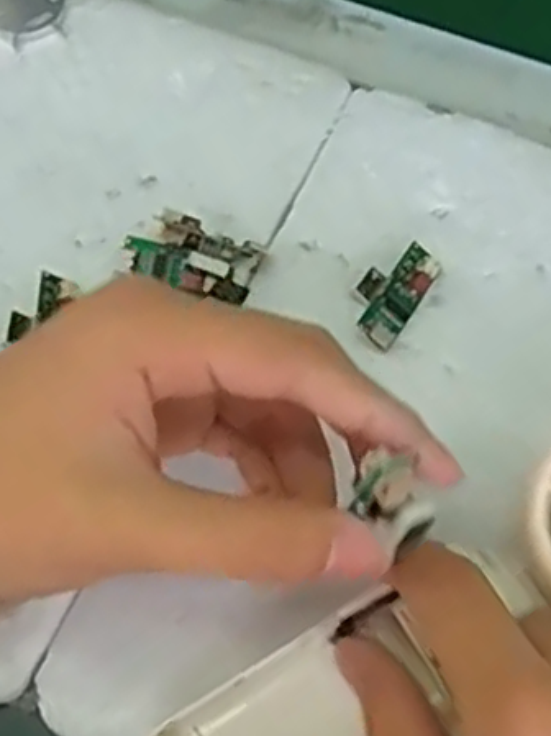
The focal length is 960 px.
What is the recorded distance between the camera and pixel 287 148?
0.354 m

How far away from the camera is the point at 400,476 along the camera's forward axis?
0.227 meters

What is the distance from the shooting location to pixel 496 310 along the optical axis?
1.071ft

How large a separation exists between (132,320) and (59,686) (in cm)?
11.7

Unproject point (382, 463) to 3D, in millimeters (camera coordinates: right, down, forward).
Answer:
(25, 22, 223)

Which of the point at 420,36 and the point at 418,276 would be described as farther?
the point at 420,36

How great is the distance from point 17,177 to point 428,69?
6.63 inches

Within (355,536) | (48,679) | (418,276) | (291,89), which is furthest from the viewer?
(291,89)

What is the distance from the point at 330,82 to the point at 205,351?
180 mm

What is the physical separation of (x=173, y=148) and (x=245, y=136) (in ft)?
0.089

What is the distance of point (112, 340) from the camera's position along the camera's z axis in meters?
0.230

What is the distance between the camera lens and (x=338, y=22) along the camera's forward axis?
39.4 centimetres

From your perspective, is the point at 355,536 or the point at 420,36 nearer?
the point at 355,536

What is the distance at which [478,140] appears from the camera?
35.3 cm

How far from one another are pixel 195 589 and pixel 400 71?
0.731ft

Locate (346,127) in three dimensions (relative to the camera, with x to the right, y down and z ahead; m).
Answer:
(0.027, -0.092, 0.358)

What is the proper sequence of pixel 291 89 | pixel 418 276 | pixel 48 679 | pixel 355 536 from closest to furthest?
pixel 355 536 < pixel 48 679 < pixel 418 276 < pixel 291 89

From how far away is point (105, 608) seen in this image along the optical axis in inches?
11.25

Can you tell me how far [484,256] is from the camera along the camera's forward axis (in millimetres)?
334

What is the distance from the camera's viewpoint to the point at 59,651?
11.19 inches

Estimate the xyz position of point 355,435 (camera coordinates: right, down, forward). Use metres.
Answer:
(0.019, 0.016, 0.231)

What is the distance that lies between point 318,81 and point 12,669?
0.234 meters

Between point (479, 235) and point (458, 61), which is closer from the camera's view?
point (479, 235)
